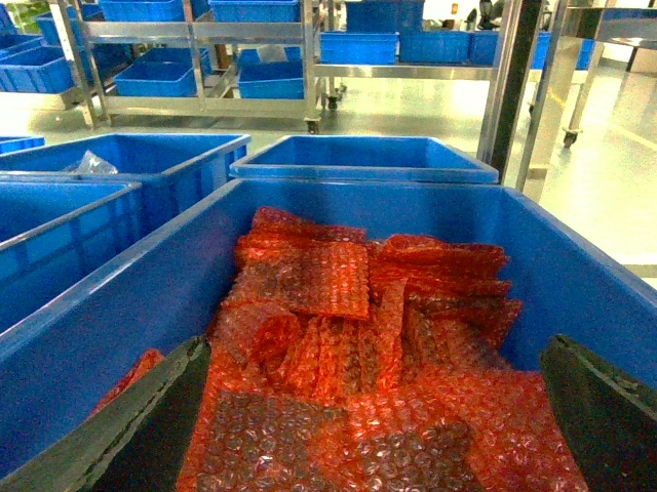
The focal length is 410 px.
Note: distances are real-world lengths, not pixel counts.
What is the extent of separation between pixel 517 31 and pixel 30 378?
0.782m

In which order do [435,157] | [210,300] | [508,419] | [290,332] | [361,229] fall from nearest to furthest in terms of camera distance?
[508,419] < [290,332] < [210,300] < [361,229] < [435,157]

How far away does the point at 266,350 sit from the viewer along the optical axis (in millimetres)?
324

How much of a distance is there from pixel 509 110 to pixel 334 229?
1.486ft

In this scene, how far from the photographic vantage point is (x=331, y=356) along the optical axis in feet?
1.055

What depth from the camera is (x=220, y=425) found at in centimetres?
22.7

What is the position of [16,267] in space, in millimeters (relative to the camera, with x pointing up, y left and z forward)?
(-10, 258, 334)

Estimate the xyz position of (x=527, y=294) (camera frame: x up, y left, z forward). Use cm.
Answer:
(-4.0, -18.7, 40.1)

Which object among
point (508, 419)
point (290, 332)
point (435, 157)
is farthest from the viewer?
point (435, 157)

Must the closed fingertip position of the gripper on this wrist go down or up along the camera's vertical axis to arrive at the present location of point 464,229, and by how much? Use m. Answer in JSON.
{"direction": "up", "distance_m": 0.055}

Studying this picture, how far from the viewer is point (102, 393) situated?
246 mm

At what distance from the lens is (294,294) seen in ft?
1.290

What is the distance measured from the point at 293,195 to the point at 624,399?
18.57 inches

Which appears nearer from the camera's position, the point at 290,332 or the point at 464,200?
the point at 290,332

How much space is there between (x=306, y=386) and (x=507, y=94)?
662 mm

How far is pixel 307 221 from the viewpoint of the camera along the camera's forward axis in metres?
0.497

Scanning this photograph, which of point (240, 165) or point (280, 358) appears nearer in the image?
point (280, 358)

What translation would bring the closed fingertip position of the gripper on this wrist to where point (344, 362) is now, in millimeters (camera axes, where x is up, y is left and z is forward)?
(-62, 2, 220)

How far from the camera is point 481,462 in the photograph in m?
0.219

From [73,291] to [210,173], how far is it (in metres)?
0.534

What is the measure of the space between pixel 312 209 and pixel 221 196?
0.127 metres

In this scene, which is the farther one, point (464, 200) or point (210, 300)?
point (464, 200)

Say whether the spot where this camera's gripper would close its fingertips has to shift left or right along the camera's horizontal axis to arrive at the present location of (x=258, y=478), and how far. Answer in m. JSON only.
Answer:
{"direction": "left", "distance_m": 0.047}

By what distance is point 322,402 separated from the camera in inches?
10.75

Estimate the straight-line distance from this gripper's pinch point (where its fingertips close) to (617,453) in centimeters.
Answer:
5.3

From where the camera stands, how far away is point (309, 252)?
0.454 m

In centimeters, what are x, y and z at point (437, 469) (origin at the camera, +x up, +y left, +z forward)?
(-11.5, -5.4, 21.8)
